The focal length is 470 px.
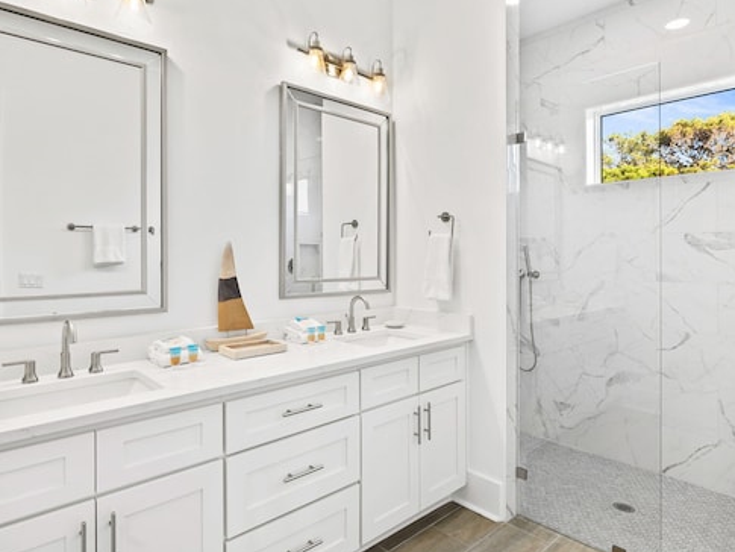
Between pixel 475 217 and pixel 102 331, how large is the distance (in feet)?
5.79

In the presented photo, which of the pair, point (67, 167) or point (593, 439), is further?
point (593, 439)

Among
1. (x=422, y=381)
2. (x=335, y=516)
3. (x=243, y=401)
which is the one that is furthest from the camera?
(x=422, y=381)

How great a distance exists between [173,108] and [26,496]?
4.74ft

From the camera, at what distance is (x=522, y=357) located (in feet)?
7.78

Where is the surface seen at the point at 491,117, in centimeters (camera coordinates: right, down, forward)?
(61, -78, 233)

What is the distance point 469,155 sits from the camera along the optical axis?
2.43 m

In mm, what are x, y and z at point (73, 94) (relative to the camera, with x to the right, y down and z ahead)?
(-1064, -655, 1616)

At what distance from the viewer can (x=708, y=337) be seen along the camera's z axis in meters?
2.45

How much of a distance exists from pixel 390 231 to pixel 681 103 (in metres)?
1.51

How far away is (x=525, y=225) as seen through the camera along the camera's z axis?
7.79ft

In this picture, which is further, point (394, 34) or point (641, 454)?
point (394, 34)

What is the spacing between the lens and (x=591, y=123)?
2259 mm

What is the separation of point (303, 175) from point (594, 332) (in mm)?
1642

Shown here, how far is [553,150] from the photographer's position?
2349 millimetres

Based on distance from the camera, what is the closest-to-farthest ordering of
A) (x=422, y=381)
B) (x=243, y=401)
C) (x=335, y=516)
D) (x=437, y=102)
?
1. (x=243, y=401)
2. (x=335, y=516)
3. (x=422, y=381)
4. (x=437, y=102)

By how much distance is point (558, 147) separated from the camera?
7.68 ft

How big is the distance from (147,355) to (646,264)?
2.28m

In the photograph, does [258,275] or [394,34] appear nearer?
[258,275]

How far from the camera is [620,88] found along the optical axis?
218cm

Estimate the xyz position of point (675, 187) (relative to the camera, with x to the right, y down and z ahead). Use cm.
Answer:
(146, -42, 232)

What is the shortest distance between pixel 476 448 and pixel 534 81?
188 cm

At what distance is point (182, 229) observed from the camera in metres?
1.91
